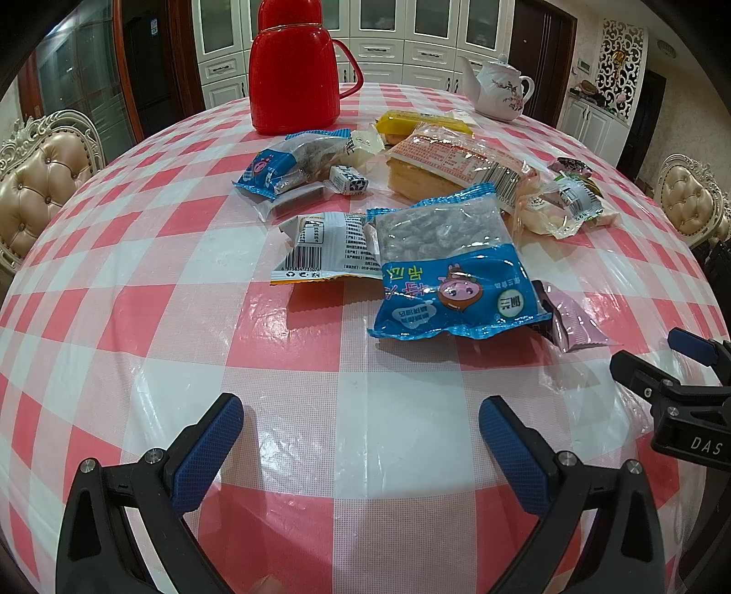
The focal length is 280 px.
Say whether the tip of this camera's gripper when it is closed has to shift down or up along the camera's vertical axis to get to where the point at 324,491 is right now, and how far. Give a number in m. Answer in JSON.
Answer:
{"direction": "down", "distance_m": 0.034}

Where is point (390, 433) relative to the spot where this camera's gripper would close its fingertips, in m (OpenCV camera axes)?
(0.013, 0.014, -0.023)

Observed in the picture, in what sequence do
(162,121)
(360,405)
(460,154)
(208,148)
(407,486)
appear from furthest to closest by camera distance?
(162,121) → (208,148) → (460,154) → (360,405) → (407,486)

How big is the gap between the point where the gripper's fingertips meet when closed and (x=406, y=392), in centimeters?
2.4

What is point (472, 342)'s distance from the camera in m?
0.13

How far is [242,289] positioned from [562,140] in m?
0.76

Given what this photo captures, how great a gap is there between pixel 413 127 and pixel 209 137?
349 mm

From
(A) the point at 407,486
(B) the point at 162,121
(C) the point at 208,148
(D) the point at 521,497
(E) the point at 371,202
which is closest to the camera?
(D) the point at 521,497

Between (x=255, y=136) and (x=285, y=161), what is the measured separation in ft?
0.72

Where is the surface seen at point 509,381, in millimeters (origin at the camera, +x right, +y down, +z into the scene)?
(72, 32, 119)

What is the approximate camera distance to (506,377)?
0.396ft

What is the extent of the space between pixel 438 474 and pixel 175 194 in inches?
12.98

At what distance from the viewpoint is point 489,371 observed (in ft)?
0.40

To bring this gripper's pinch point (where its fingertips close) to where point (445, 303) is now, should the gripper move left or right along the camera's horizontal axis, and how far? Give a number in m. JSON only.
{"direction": "right", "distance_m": 0.037}

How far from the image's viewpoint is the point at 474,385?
4.68 inches

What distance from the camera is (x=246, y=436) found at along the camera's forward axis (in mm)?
104

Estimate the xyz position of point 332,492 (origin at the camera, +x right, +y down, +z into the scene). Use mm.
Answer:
(-11, 69, 93)

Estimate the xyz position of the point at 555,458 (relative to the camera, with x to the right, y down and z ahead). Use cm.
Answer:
(5.9, 4.3, 6.1)

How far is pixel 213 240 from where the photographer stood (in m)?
0.18

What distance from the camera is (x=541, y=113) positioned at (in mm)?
2167

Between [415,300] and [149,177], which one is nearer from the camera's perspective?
[415,300]

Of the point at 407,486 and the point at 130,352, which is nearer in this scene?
the point at 407,486

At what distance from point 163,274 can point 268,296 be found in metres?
0.09

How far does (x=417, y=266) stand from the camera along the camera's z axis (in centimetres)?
12.9

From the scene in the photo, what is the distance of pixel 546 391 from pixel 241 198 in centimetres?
26.2

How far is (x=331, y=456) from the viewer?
101 mm

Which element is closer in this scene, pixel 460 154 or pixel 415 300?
pixel 415 300
